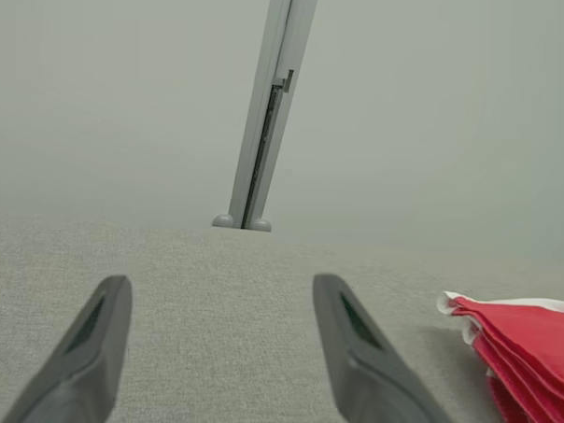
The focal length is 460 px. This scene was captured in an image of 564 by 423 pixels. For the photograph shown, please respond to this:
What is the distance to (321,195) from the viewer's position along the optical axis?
0.881 m

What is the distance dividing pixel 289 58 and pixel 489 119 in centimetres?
39.8

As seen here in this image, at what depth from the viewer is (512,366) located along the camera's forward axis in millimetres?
278

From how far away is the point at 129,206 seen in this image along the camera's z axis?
0.792 m

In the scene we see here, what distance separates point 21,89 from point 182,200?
30.7 cm

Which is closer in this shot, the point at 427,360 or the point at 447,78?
the point at 427,360

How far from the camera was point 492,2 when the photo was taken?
80.3cm

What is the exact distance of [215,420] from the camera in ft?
0.770

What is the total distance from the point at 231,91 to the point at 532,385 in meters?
0.613

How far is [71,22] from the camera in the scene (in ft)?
2.159

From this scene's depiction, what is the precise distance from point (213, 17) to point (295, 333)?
1.798ft

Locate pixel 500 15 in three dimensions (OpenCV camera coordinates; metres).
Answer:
(0.356, -0.321, 0.816)

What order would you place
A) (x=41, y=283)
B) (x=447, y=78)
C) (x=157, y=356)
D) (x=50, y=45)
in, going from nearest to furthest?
(x=157, y=356), (x=41, y=283), (x=50, y=45), (x=447, y=78)

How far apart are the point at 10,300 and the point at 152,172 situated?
512 mm

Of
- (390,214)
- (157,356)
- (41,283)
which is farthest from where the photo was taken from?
(390,214)

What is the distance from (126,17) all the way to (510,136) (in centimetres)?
71.4

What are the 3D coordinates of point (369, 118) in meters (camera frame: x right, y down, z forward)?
(0.150, -0.161, 0.837)

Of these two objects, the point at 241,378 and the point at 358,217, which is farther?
the point at 358,217

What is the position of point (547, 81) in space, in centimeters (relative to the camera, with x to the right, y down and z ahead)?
(47.5, -23.1, 88.9)

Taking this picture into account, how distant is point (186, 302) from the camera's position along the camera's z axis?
328 mm

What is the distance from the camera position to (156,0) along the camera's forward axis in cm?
67.5

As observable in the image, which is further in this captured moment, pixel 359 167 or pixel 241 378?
pixel 359 167

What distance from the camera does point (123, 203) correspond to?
787 mm
